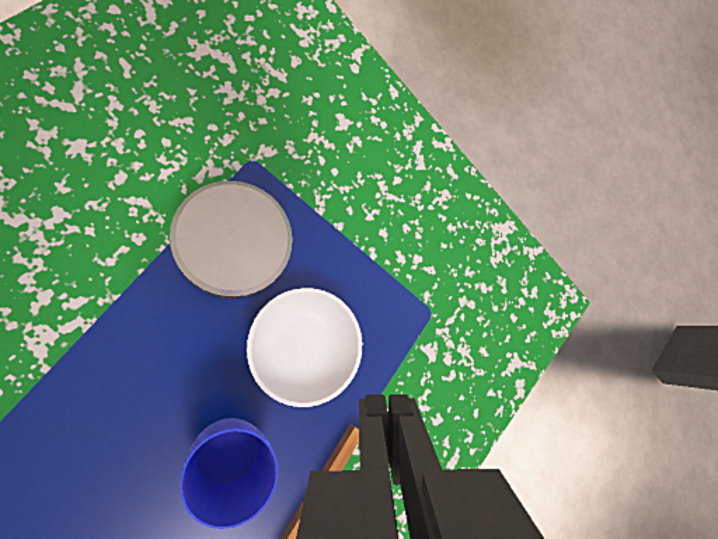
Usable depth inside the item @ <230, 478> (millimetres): 57
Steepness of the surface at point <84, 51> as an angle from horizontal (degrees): 0
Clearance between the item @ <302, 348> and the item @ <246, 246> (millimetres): 10
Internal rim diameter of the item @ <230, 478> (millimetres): 54
